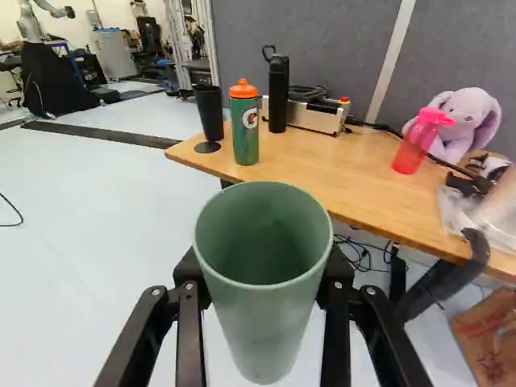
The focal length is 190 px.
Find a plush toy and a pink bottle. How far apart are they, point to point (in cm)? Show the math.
Plush toy: pixel (476, 112), depth: about 48.7 cm
Pink bottle: pixel (420, 136), depth: about 48.1 cm
Offset across the image: about 17.5 cm
Depth offset = 48.7 - 48.1 = 0.6 cm
Total distance = sqrt(offset across the image^2 + depth offset^2) = sqrt(17.5^2 + 0.6^2) = 17.5 cm
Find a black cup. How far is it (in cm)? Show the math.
Location: (208, 96)
Edge pixels: (200, 113), (221, 111)
Apparent size = sqrt((221 - 200)^2 + (113 - 111)^2) = 21 px
Real size: about 6.9 cm
Depth = focal length * real size / apparent size = 190 * 6.9 / 21 = 62.4 cm
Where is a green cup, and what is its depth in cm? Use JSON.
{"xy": [262, 239], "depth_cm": 15.4}
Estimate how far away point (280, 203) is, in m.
0.13
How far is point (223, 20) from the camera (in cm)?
87.3
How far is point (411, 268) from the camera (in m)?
1.01
